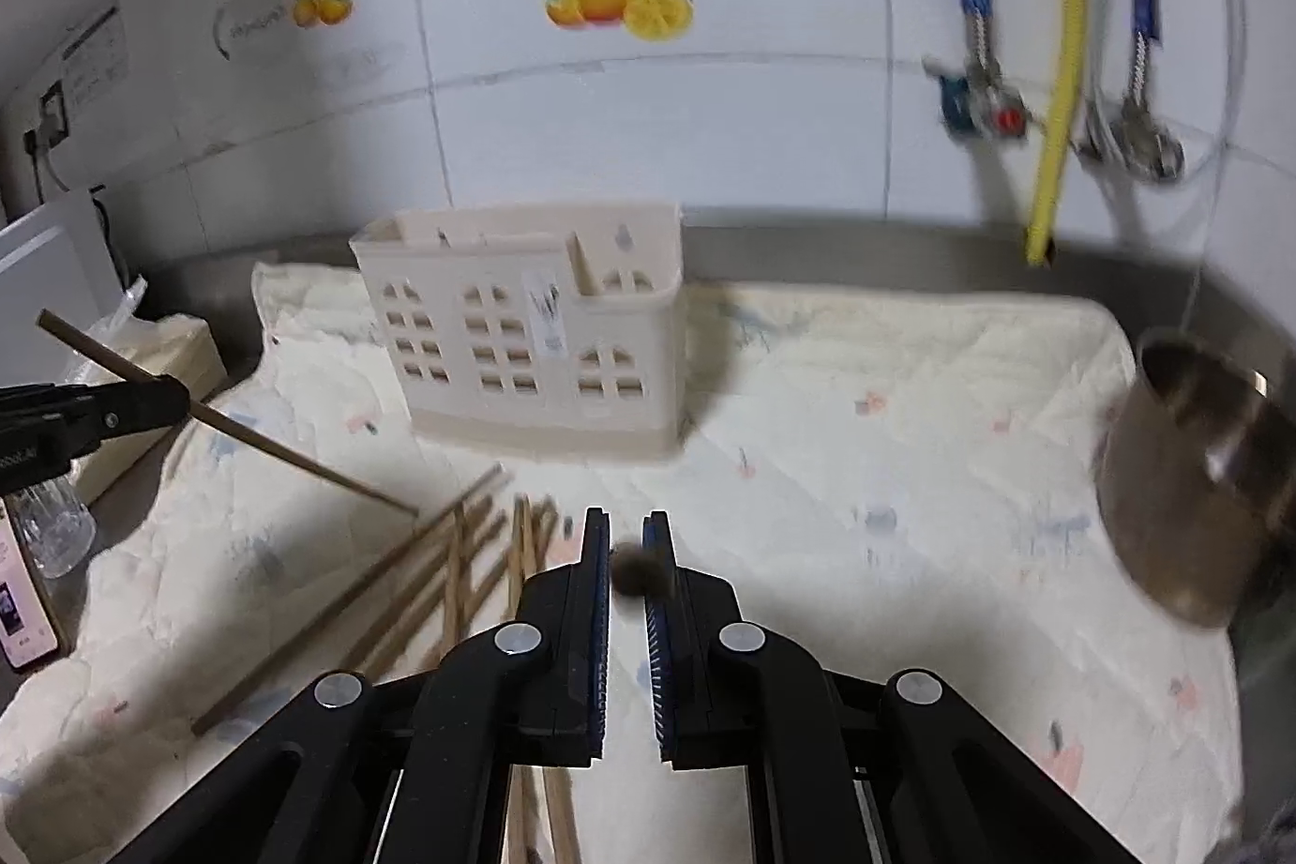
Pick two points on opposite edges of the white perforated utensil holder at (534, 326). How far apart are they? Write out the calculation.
True size ≈ 14.4 cm
Edge pixels: (515, 206), (520, 450)
Apparent size = √((520 − 515)² + (450 − 206)²) = 244 px
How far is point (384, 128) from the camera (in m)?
0.39
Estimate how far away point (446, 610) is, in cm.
24.4
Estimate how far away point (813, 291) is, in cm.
36.3
